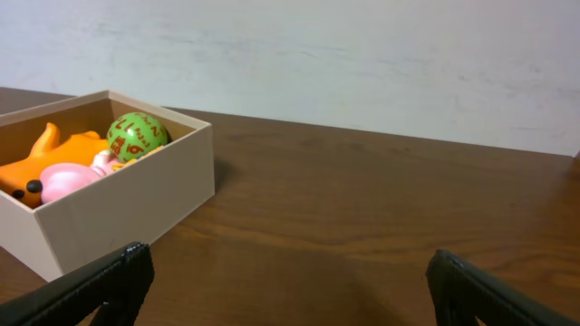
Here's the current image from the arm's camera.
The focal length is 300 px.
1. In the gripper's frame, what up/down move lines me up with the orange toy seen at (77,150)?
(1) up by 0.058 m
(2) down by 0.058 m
(2)
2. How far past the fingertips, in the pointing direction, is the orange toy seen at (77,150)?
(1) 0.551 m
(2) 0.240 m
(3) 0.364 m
(2)
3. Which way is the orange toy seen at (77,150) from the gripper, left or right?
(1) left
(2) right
(1)
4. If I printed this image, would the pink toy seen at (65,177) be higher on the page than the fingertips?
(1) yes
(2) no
(1)
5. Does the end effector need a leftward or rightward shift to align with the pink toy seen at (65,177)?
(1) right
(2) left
(2)
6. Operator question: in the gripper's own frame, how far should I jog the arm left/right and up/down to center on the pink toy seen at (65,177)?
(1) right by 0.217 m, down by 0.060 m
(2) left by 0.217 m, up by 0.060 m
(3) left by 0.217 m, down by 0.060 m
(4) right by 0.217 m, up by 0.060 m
(3)
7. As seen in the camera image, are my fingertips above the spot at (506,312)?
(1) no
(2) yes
(2)
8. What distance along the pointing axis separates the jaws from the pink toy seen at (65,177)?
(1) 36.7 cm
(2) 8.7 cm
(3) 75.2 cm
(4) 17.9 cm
(4)
